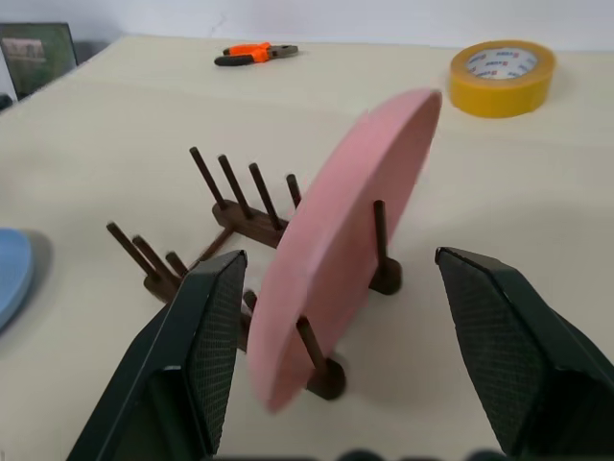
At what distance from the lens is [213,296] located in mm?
75

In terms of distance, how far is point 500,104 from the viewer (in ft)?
1.352

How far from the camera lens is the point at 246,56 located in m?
0.619

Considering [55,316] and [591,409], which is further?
[55,316]

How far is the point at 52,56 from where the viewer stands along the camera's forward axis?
880 millimetres

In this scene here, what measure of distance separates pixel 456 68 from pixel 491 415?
1.486 ft

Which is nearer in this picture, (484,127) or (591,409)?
(591,409)

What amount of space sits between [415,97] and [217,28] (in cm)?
67.3

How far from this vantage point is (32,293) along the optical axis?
0.389 m

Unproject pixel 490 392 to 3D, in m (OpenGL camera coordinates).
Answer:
(0.039, -0.033, -0.078)

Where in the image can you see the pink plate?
(336, 260)

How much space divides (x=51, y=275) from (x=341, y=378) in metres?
0.331

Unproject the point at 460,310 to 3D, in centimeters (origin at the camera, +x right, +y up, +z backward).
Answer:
(3.9, -2.0, -9.4)

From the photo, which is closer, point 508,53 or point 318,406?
point 318,406

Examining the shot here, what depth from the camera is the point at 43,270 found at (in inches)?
16.00

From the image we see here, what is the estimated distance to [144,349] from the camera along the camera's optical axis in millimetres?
64

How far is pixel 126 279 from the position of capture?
37.6 centimetres

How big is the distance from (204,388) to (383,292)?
24.6cm
